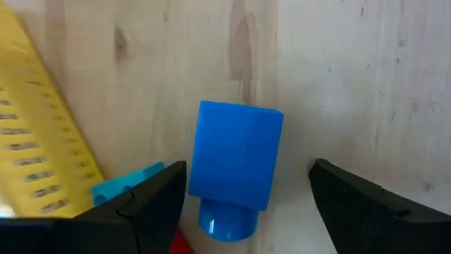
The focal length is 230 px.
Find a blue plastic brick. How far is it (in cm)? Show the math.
Location: (236, 166)
Opposite edges: (219, 240), (242, 105)
Size in the image = √((242 − 219)² + (240 − 105)²) = 137 px
True size ≈ 5.6 cm
Distance = focal length × true size ÷ size in the image = 230 × 5.6 ÷ 137 = 9.4 cm
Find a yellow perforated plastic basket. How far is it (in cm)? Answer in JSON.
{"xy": [35, 141], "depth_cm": 10.2}
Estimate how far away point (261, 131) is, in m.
0.083
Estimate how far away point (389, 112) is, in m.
0.103
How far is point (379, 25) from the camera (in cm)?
10.2
